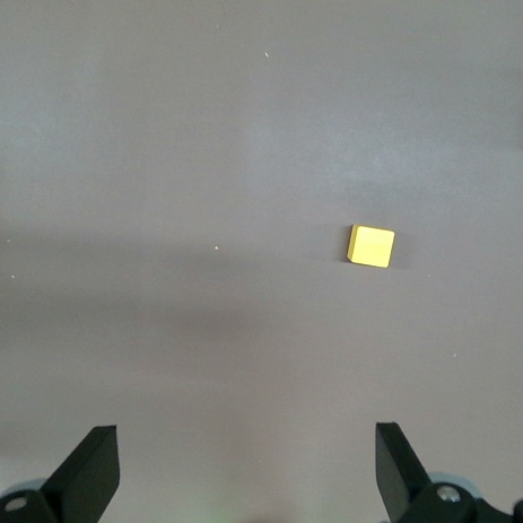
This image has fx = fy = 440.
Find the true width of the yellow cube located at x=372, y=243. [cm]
5.4
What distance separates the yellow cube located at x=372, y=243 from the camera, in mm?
588
